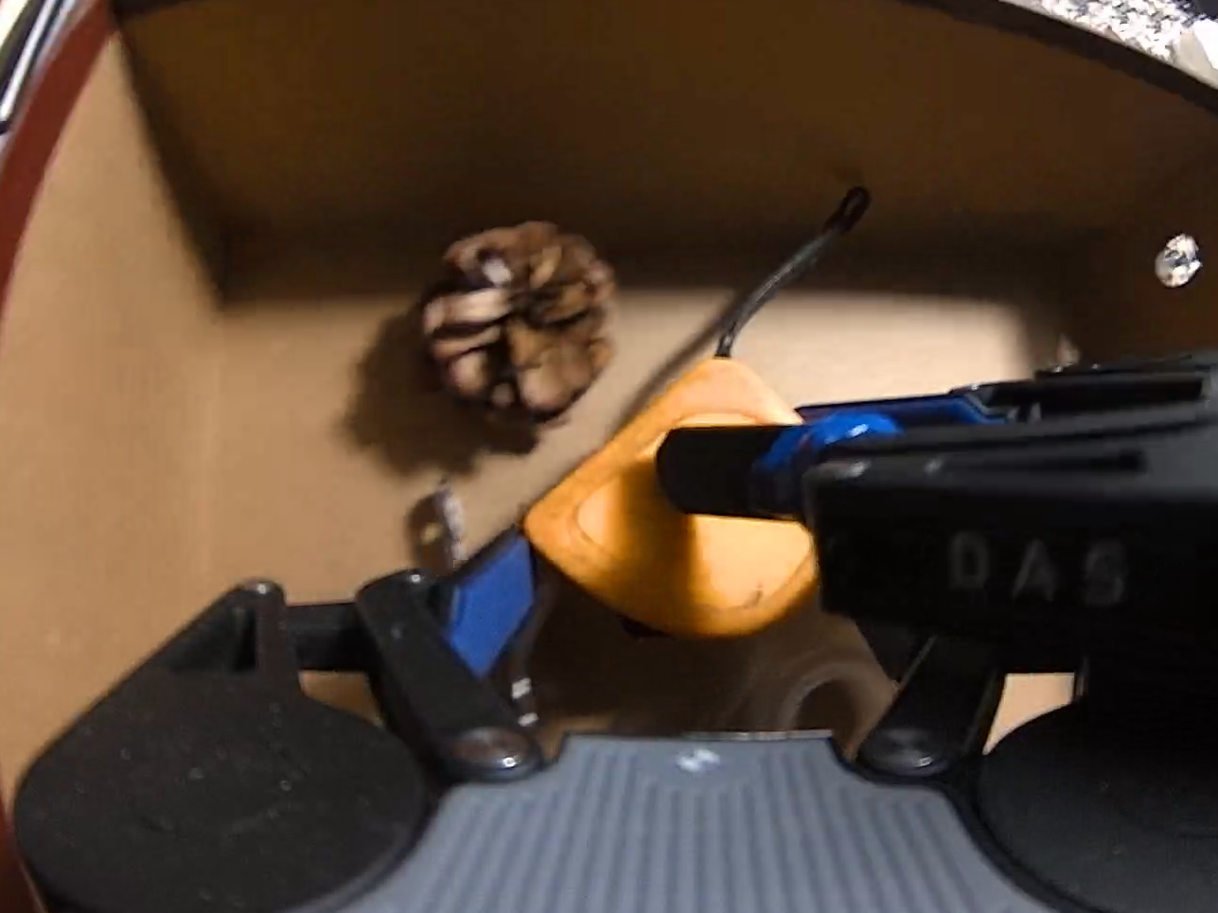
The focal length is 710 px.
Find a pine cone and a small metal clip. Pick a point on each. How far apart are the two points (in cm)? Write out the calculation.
Pine cone: at (519, 333), depth ≈ 15.8 cm
Small metal clip: at (449, 518), depth ≈ 16.9 cm
Gap across the image ≈ 5.2 cm
Depth gap = 16.9 − 15.8 = 1.1 cm
Total distance = √(gap across the image² + depth gap²) = √(5.2² + 1.1²) = 5.3 cm
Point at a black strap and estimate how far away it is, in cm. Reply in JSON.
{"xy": [780, 282], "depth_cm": 20.1}
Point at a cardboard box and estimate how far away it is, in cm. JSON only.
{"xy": [160, 330], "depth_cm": 13.4}
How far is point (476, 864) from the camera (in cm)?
4.3
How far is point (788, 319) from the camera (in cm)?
21.5
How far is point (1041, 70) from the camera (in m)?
0.16
